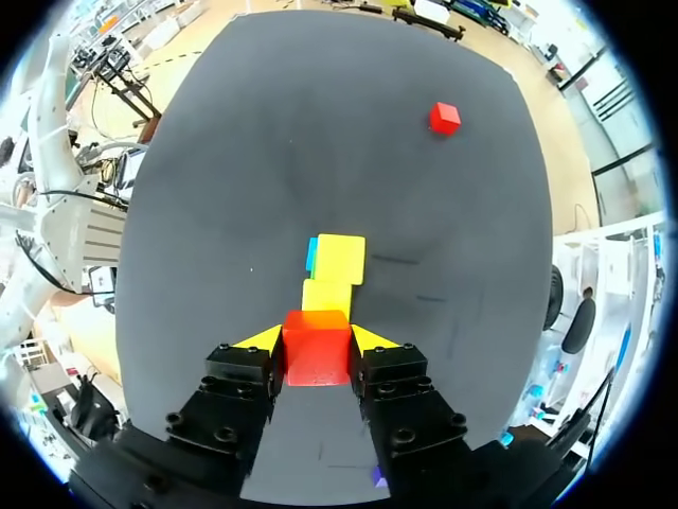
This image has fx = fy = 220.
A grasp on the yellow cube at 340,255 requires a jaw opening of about 3.0 cm.
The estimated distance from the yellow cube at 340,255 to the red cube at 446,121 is 22.8 cm.
